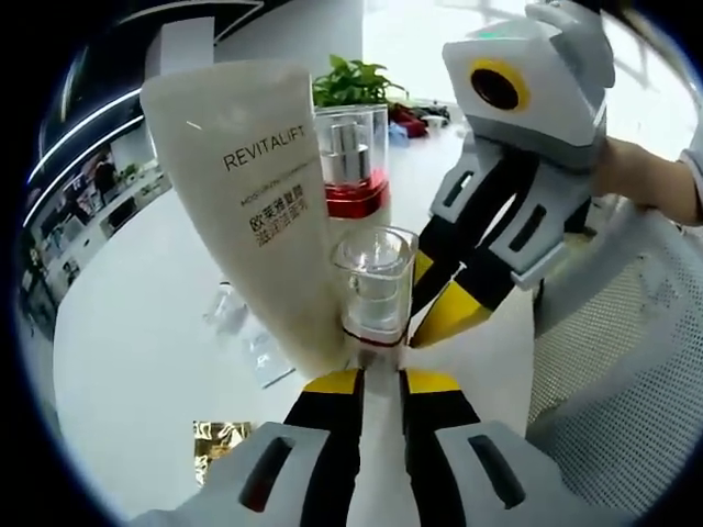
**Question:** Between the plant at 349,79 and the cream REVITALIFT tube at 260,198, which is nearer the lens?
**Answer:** Going with the cream REVITALIFT tube.

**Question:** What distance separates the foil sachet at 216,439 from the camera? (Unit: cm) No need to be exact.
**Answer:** 11 cm, roughly.

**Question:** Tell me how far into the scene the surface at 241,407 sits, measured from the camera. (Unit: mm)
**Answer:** Maybe 138 mm.

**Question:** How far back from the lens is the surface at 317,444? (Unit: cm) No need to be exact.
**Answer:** Roughly 5 cm from the viewpoint.

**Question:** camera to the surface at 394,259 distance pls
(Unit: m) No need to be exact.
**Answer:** About 0.08 m.

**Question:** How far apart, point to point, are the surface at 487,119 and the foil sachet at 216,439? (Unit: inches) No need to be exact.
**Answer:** Roughly 11 in.

